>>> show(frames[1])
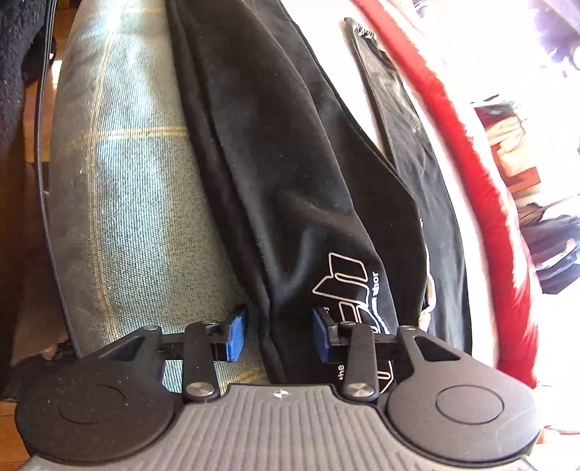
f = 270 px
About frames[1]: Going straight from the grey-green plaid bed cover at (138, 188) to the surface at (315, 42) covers 13.3 inches.
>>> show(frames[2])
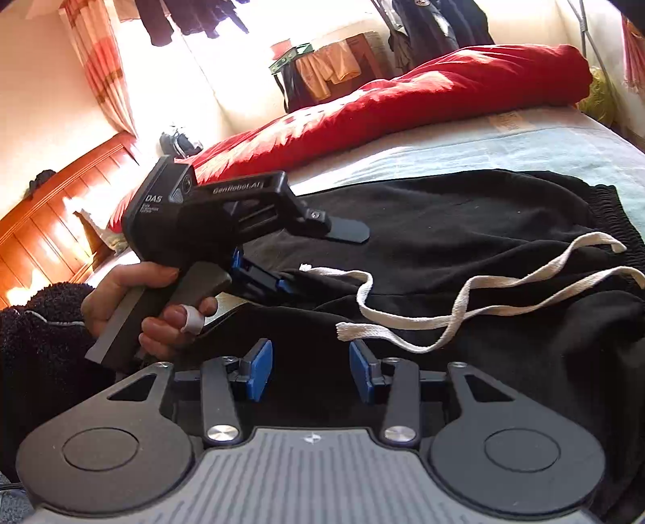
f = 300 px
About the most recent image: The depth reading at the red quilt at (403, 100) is 22.0 inches.
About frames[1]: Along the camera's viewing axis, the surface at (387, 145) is 12.1 inches out.
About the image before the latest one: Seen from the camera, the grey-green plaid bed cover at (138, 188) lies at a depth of 5.2 inches.
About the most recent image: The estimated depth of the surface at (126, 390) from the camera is 2.8 inches.
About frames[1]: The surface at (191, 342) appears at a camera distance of 3.2 inches.
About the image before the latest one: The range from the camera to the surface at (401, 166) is 12.8 inches.
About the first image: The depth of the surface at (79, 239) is 4.4 inches.
